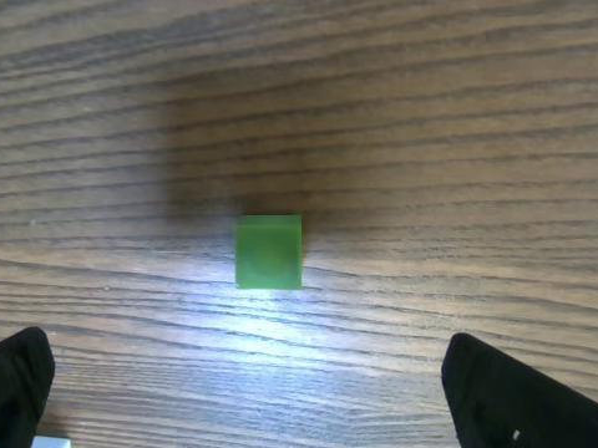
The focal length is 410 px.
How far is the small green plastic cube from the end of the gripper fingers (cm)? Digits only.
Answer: 6.4
